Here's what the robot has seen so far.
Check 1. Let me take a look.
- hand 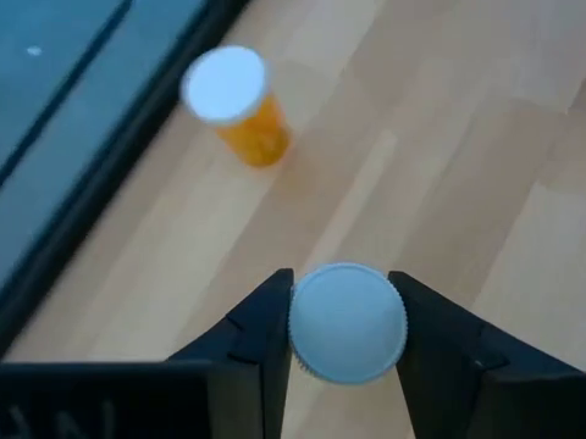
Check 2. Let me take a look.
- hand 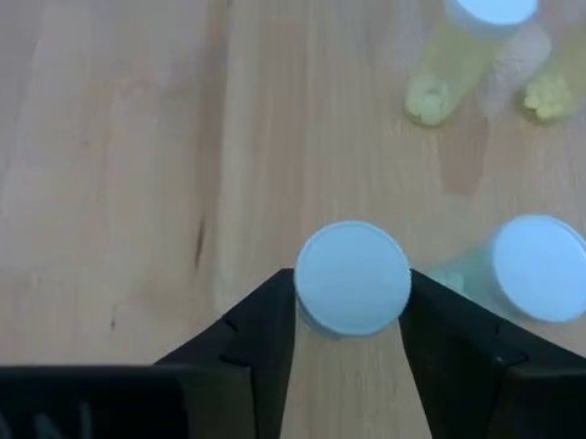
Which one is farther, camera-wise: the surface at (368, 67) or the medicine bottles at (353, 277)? The surface at (368, 67).
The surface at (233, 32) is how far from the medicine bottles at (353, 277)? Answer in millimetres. Approximately 143 millimeters.
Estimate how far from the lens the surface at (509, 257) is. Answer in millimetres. Approximately 91 millimeters.
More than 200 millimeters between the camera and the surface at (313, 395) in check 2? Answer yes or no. No.
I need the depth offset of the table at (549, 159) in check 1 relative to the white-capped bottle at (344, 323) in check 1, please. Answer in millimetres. Approximately 138 millimeters.
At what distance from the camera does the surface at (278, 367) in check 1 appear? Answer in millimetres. Approximately 63 millimeters.
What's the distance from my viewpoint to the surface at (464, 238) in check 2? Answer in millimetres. Approximately 157 millimeters.
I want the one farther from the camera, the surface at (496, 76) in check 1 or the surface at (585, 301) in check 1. The surface at (496, 76) in check 1.
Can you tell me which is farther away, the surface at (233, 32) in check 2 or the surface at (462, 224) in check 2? The surface at (233, 32) in check 2.
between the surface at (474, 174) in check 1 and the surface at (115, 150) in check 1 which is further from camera The surface at (115, 150) in check 1.
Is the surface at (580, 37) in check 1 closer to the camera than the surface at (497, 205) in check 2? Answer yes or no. No.
